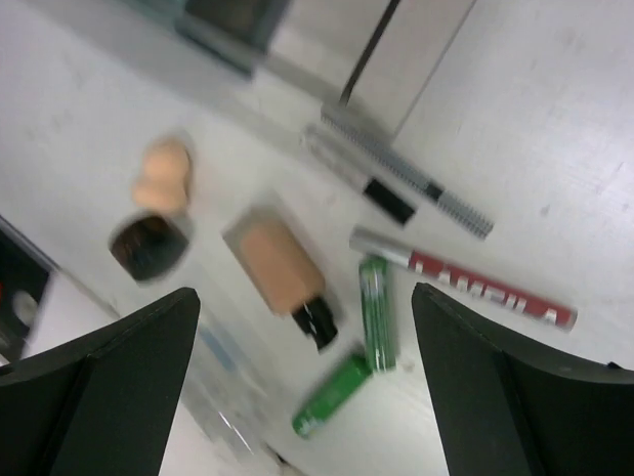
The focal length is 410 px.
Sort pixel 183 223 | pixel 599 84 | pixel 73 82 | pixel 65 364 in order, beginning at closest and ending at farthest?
1. pixel 65 364
2. pixel 599 84
3. pixel 183 223
4. pixel 73 82

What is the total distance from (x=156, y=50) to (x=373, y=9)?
166 mm

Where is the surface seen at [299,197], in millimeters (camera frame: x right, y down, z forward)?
(-12, -27, 270)

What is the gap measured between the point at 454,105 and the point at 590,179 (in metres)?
0.083

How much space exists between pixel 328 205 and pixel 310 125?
53mm

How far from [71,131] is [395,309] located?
0.303 meters

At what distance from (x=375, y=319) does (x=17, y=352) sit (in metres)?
0.349

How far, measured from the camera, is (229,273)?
0.293 meters

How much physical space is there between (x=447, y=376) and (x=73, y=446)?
0.089 meters

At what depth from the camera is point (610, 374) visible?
6.5cm

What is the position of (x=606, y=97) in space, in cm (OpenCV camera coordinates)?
(15.1, -7.3, 20.8)

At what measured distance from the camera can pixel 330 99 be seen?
0.259 metres

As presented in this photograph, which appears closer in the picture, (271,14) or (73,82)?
(271,14)

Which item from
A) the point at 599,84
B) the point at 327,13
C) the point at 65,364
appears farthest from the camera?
the point at 327,13

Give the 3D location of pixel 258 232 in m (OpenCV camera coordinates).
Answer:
(-0.037, -0.003, 0.256)

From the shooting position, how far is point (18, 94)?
0.359 metres

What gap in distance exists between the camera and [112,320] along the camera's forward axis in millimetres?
332

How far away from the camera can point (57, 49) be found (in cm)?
34.0

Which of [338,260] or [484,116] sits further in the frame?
[338,260]

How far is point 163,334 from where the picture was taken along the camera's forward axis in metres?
0.116

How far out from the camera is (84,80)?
33.1cm

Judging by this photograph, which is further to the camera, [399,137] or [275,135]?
[275,135]

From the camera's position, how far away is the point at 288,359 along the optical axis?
11.04 inches
